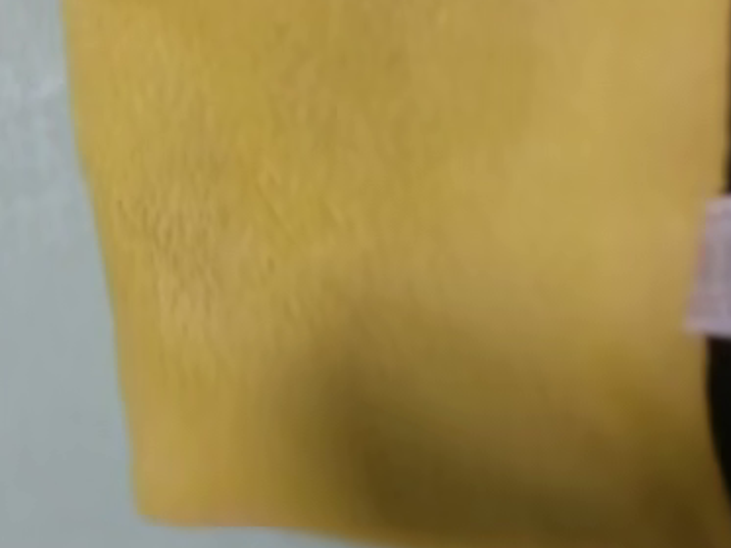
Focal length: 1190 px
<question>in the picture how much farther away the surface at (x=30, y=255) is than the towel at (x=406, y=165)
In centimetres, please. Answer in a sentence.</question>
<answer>The offset in depth of the surface at (x=30, y=255) relative to the towel at (x=406, y=165) is 4.3 centimetres.</answer>
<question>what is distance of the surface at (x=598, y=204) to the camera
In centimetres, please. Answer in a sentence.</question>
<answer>The surface at (x=598, y=204) lies at roughly 22.5 centimetres from the camera.</answer>
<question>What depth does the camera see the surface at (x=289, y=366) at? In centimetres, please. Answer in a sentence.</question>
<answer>From the viewpoint of this photo, the surface at (x=289, y=366) is 23.8 centimetres away.</answer>
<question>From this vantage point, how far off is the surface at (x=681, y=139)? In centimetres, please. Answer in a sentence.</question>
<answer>The photo places the surface at (x=681, y=139) at a depth of 22.3 centimetres.</answer>
